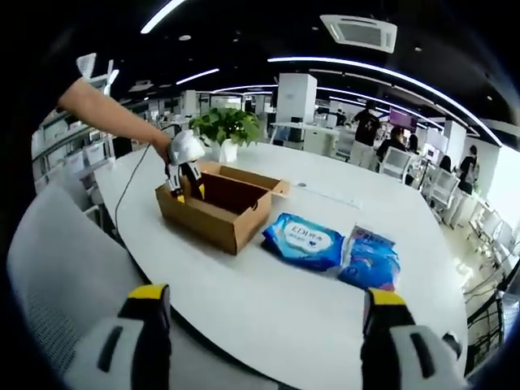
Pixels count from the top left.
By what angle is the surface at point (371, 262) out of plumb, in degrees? 54
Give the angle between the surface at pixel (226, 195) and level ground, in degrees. 82
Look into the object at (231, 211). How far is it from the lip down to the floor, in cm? 9
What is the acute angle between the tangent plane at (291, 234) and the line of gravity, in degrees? 86
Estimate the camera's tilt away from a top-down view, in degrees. 61
